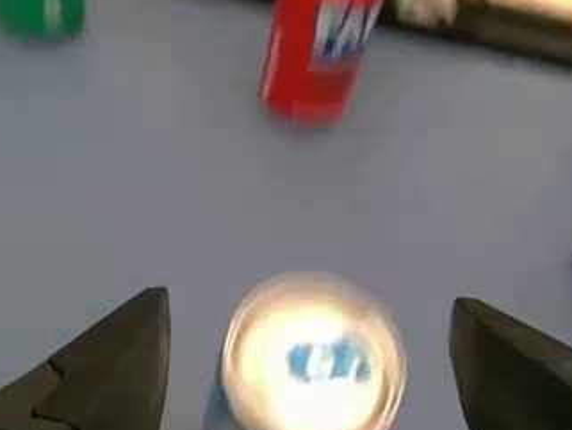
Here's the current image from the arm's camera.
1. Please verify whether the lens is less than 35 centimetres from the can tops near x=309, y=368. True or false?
True
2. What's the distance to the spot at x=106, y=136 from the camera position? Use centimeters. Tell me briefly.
38.0 centimetres from the camera.
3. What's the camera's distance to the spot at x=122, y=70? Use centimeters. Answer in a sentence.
Its depth is about 42.4 centimetres.
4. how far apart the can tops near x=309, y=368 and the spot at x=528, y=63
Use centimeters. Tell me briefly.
Around 47.9 centimetres.
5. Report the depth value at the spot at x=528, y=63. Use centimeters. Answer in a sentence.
That's 54.4 centimetres.
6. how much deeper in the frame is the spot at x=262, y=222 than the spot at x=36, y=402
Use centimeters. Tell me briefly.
Something like 29.9 centimetres.
